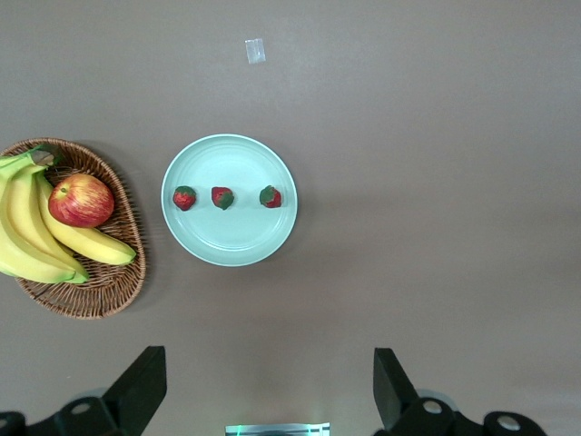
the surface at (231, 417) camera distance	64.7 cm
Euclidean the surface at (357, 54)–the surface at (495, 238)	35.6 cm
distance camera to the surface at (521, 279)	57.7 cm
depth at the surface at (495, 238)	55.8 cm
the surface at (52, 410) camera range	63.7 cm
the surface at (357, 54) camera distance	48.5 cm
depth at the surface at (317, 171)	52.9 cm
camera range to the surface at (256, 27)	47.5 cm
